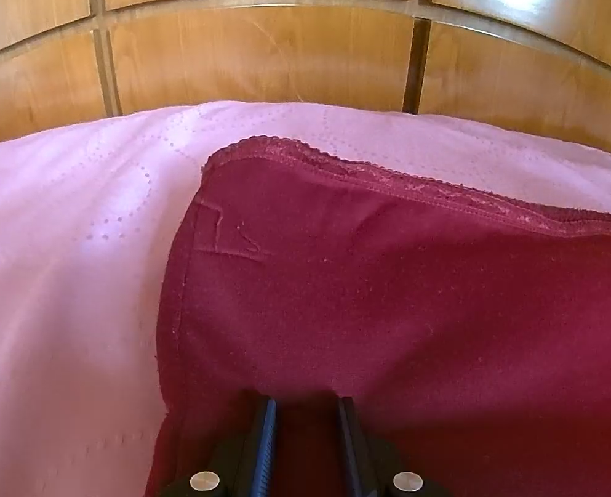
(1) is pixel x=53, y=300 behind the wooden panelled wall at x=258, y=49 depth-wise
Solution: Nope.
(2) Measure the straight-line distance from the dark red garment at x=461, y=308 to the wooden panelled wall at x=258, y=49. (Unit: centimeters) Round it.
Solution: 40 centimeters.
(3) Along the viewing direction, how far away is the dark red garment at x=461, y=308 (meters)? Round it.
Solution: 0.15 meters.
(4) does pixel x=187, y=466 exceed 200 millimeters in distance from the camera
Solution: Nope.
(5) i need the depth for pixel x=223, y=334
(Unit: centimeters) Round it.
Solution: 14 centimeters.
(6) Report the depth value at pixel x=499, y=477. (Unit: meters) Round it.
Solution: 0.10 meters.
